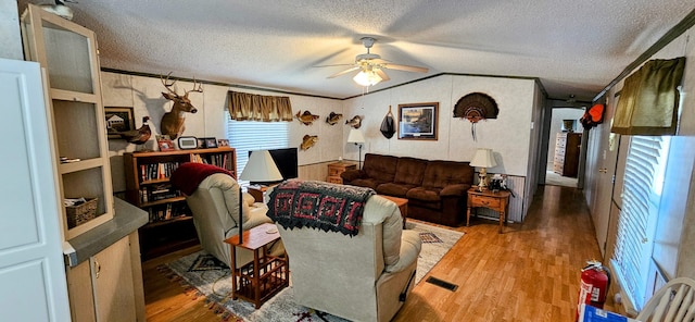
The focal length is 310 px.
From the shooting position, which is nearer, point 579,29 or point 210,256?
point 579,29

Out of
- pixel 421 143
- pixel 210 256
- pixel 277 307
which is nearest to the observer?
pixel 277 307

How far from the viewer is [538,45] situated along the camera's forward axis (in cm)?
278

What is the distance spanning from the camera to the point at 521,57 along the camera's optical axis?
3.31 metres

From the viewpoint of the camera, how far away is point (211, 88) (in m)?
4.39

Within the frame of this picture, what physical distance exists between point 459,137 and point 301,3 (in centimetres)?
388

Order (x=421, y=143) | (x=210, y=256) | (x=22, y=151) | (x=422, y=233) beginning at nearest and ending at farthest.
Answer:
(x=22, y=151)
(x=210, y=256)
(x=422, y=233)
(x=421, y=143)

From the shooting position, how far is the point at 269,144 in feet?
17.7

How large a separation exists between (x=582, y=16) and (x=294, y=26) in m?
2.08

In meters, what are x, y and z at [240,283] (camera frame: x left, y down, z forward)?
(0.95, 1.08, 2.71)

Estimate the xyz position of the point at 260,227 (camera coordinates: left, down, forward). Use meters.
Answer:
(0.83, 0.63, 2.90)

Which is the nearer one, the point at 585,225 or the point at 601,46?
the point at 601,46

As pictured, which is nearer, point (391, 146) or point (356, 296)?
point (356, 296)

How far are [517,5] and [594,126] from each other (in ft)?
17.0

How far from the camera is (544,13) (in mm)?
2037

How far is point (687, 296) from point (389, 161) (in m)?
4.70

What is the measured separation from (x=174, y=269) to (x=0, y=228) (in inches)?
85.7

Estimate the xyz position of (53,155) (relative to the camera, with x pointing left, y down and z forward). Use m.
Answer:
(1.31, -0.03, 1.37)

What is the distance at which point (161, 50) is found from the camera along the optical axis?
2.96 metres

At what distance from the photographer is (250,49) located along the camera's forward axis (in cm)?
314

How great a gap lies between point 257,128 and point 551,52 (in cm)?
414

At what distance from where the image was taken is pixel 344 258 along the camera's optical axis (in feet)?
6.88

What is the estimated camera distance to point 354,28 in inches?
106
